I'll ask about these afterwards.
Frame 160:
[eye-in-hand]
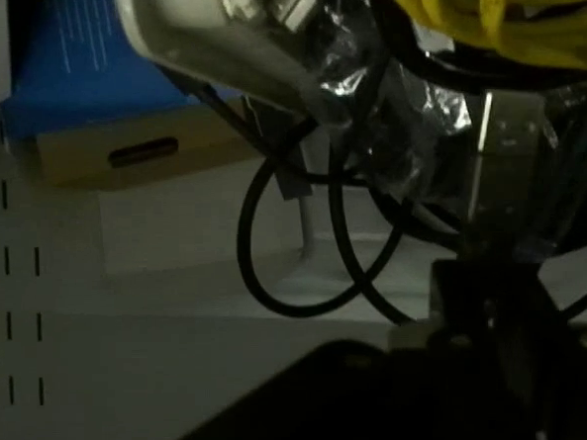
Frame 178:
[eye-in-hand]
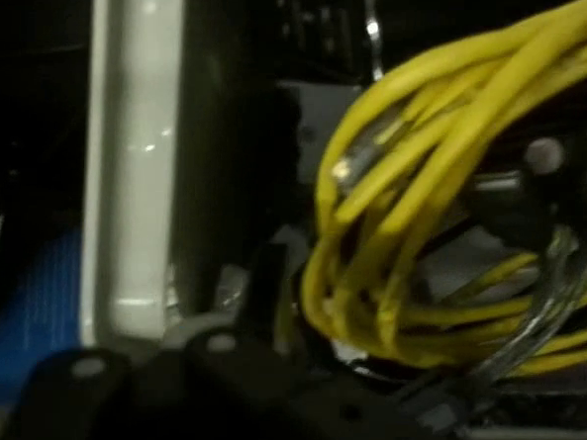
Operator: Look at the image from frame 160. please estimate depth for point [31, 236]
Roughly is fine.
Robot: About 43 centimetres from the camera.
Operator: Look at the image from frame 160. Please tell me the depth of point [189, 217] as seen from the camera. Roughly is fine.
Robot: 41 centimetres.
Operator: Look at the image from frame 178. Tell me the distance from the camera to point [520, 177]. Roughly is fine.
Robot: It's roughly 15 centimetres from the lens.
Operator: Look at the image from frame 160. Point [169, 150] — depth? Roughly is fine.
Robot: It's 34 centimetres away.
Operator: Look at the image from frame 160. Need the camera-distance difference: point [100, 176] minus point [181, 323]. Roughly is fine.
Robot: Depth difference is -7 centimetres.
